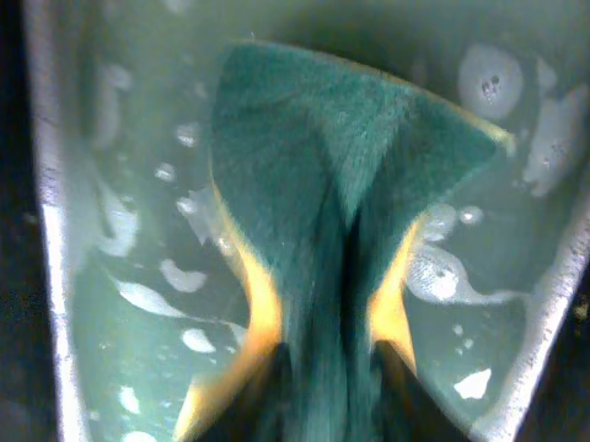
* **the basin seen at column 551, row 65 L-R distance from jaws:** Right 6.1 cm
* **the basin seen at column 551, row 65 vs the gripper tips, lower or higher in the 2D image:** Higher
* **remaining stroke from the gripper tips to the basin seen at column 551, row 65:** 4.8 cm
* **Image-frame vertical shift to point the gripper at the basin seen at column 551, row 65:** Up
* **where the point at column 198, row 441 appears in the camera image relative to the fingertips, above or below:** Below
